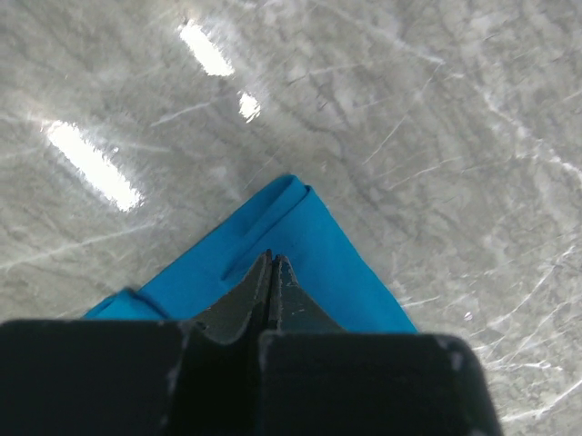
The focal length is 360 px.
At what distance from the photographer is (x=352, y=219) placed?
0.701 feet

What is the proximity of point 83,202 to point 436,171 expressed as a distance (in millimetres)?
198

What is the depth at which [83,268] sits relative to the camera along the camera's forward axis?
0.190 metres

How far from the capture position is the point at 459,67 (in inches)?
7.79

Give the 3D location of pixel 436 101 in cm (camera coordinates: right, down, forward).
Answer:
(8.4, -6.8, 20.1)

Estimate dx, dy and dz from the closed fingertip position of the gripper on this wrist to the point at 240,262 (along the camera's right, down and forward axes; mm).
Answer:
(-22, 6, 55)

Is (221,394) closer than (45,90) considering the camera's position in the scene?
Yes

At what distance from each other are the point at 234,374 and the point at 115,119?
160 mm

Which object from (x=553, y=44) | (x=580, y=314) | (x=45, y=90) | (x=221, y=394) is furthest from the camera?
(x=580, y=314)

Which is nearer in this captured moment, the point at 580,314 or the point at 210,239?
the point at 210,239

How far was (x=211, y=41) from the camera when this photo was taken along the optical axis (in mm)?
169

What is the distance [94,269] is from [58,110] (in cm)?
8.3

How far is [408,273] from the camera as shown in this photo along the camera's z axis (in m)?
0.235

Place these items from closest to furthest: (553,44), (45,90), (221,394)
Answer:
(221,394), (45,90), (553,44)

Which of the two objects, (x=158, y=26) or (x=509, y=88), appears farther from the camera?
(x=509, y=88)

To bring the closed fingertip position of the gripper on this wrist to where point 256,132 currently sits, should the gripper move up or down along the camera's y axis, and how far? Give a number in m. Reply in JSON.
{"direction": "up", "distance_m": 0.064}

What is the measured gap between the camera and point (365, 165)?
205mm

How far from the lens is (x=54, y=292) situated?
19.1 cm

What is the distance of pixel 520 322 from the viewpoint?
27.1 cm

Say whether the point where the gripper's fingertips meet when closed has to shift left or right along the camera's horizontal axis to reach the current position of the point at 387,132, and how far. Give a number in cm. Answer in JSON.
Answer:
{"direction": "right", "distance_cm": 6.2}

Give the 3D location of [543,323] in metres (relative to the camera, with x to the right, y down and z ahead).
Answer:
(0.200, 0.082, 0.277)

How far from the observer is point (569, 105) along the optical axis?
22.0 centimetres

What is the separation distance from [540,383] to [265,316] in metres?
0.327

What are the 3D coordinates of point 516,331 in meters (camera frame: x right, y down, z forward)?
(0.176, 0.086, 0.273)

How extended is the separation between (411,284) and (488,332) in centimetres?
8.6

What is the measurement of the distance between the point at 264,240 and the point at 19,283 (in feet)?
0.430

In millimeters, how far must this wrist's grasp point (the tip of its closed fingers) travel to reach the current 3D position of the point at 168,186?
77
